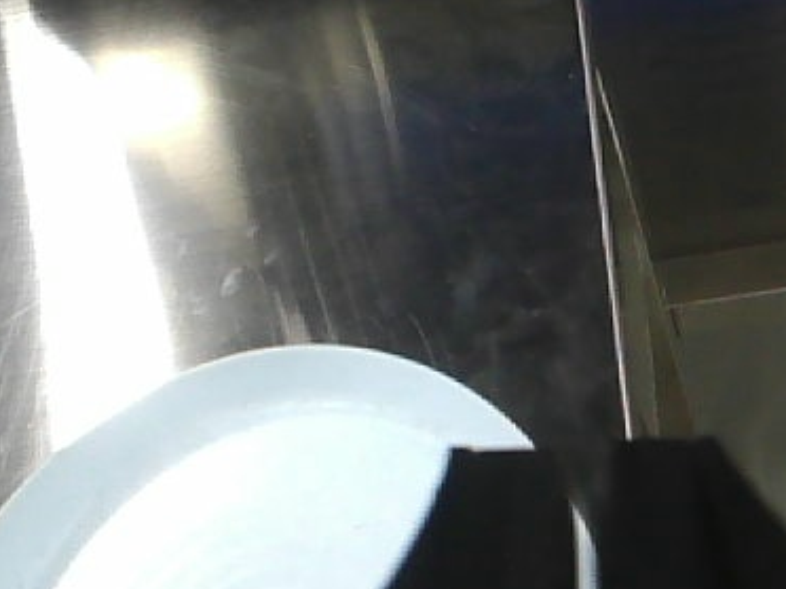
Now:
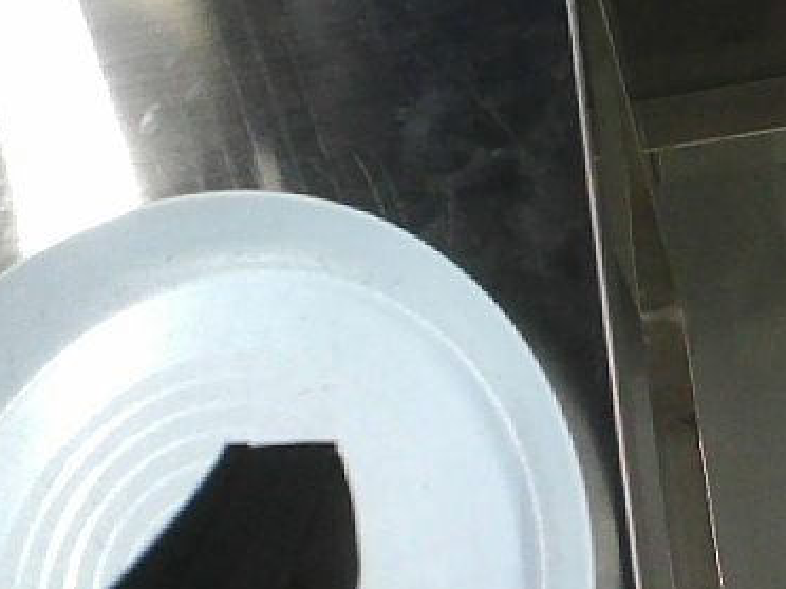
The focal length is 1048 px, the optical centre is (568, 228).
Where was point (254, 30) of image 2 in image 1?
[325, 204]
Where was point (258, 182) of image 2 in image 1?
[326, 338]
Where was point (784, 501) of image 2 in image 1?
out of view
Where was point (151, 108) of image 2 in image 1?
[232, 272]
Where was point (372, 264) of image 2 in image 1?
[426, 411]
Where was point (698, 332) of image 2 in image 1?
hidden
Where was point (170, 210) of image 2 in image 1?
[251, 361]
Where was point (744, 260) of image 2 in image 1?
[765, 415]
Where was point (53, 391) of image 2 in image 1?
[138, 524]
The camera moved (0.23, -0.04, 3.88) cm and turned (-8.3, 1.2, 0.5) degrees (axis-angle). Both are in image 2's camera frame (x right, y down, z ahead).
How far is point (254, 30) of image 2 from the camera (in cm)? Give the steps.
In image 1: (325, 204)
Lens distortion: small
Corrected for the turn = (325, 204) rotated by (8.3, -1.2, -0.5) degrees = (297, 52)
Shift in x = 297 − 254 = 43 px
Pixels from centre = 297 − 568 = -271 px
Depth = (focal length × move right − pixels from centre × move ahead) / shift = (1048 × 0.23 − (-271) × 3.88) / 43 = (241.04 − (-1051.48)) / 43 = 1292.52 / 43 = 30.1 cm
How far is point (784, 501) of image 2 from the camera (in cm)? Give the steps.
In image 1: out of view, so can't triangulate
Estimated depth ≈ 98.9 cm
